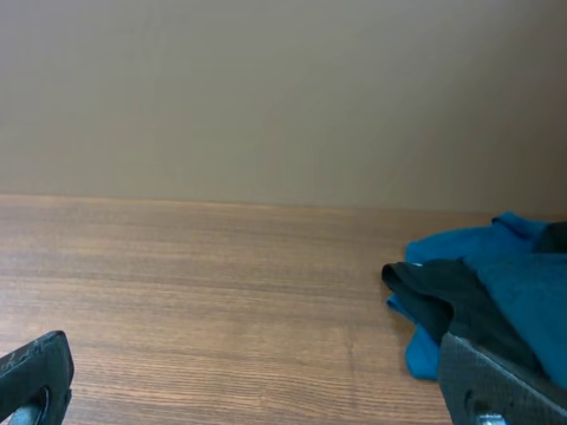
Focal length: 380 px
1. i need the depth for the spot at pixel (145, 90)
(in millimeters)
547 millimeters.
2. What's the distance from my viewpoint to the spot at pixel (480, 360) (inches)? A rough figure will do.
Maybe 3 inches.
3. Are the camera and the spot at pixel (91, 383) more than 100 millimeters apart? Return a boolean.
True
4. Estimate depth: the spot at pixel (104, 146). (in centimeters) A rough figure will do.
59 centimeters, roughly.
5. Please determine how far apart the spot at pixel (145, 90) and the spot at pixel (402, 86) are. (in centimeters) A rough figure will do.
approx 37 centimeters
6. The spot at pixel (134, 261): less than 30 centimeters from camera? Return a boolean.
False
